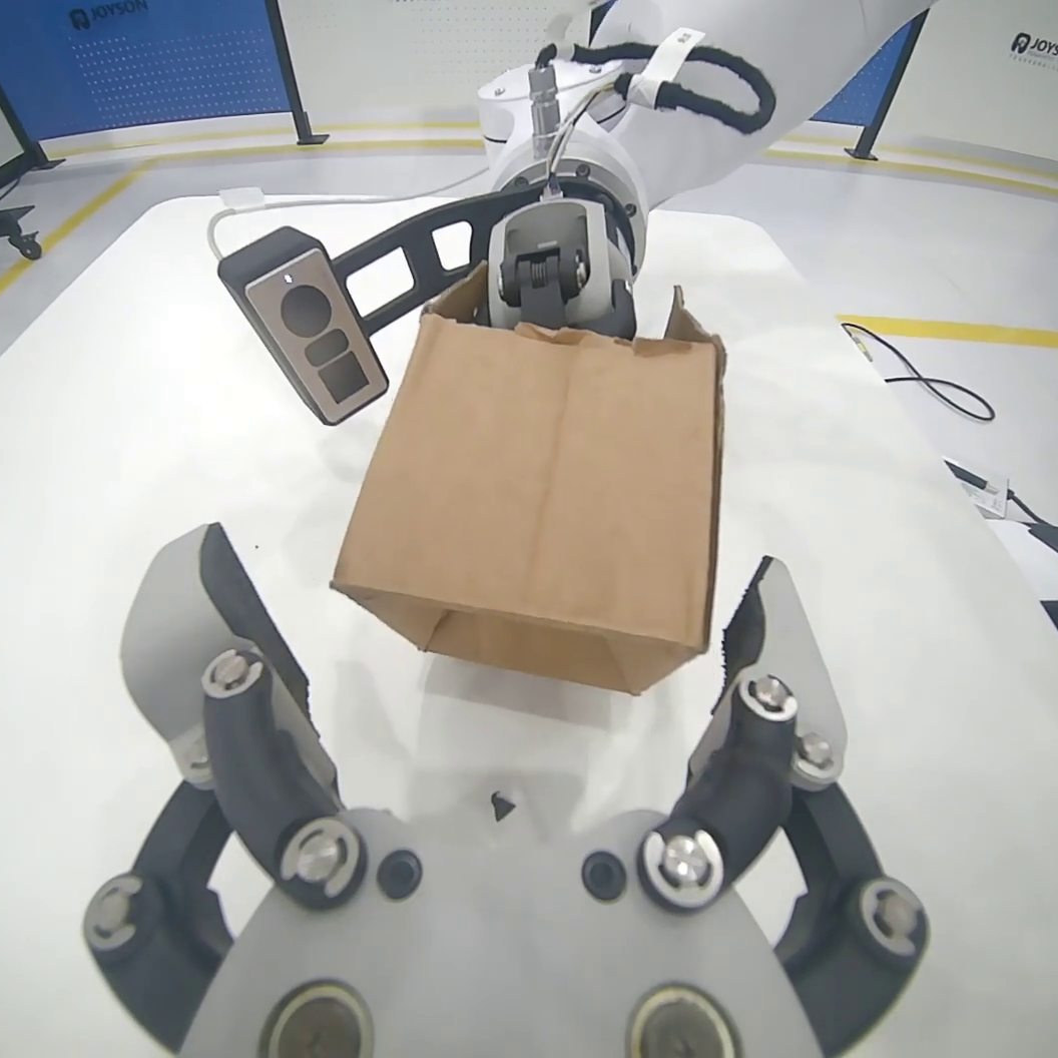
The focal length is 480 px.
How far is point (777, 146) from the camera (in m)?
2.40
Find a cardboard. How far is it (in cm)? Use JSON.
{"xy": [534, 519], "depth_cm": 10.4}
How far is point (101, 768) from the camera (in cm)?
15.9
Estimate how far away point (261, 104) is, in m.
2.23
